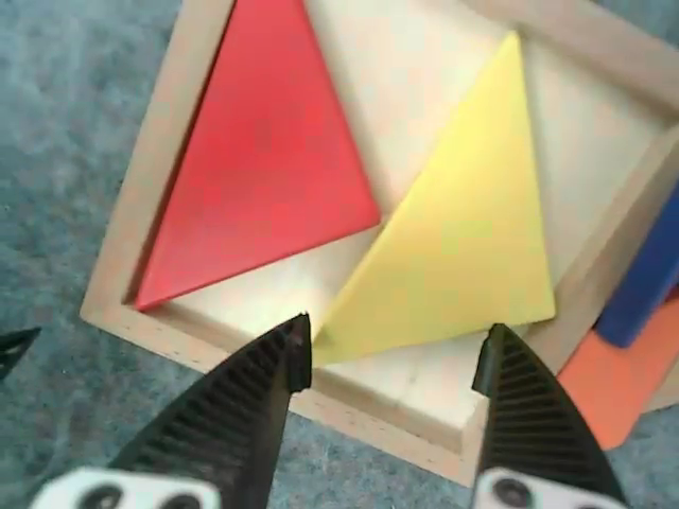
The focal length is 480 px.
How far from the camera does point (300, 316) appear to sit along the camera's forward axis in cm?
12.0

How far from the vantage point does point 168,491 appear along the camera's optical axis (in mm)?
71

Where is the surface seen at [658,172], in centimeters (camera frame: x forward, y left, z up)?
(11.8, -7.9, 1.9)

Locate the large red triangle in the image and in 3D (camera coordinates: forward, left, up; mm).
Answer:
(265,159), at (119, 17, 22)

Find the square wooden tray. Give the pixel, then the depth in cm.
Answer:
[143,202], 12.4 cm

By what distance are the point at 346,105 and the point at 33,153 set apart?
8.4 centimetres

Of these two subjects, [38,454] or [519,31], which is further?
[38,454]

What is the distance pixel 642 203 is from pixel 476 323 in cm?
5.0

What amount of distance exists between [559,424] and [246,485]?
0.182ft

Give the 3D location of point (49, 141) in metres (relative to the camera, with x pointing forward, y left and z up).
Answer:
(0.127, 0.075, 0.028)

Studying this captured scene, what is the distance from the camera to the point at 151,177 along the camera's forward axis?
12.2 cm

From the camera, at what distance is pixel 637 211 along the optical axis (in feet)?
0.391

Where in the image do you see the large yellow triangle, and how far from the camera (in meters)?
[456,243], 0.123 meters

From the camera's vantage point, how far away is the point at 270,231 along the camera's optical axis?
123 mm

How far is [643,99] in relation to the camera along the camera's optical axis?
0.115 meters

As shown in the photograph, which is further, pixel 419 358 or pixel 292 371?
pixel 419 358

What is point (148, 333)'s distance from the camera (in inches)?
5.32

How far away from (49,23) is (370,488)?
159 mm

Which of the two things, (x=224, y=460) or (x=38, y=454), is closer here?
(x=224, y=460)

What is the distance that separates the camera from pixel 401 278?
126 mm
